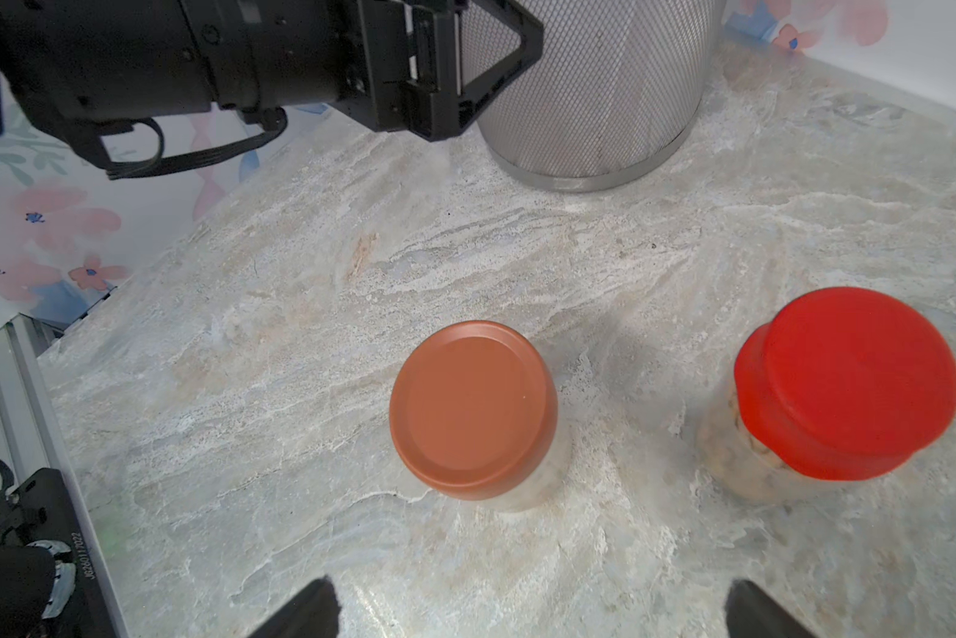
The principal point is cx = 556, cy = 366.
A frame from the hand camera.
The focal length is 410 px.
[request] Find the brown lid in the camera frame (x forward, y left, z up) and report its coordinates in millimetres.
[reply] [199, 30, -17]
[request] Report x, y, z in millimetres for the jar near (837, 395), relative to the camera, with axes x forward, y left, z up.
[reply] [153, -113, -10]
